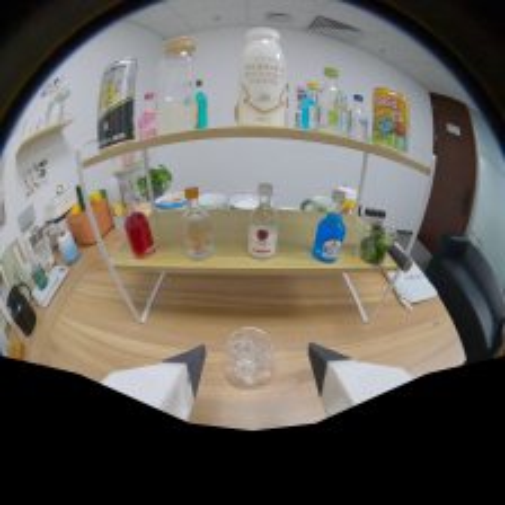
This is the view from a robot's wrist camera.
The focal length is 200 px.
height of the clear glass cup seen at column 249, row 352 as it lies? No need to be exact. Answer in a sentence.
Its top is 78mm up.
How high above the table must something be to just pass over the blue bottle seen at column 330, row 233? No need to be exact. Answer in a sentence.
Its top is 252mm up.
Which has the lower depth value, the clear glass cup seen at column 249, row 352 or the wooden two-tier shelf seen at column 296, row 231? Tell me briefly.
Looks like the clear glass cup.
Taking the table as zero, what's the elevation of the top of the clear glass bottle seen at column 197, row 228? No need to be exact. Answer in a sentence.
It reaches 252mm.
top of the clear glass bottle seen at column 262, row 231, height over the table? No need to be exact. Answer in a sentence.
Its top is 252mm up.
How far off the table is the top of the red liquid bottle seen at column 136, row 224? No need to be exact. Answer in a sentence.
It reaches 252mm.
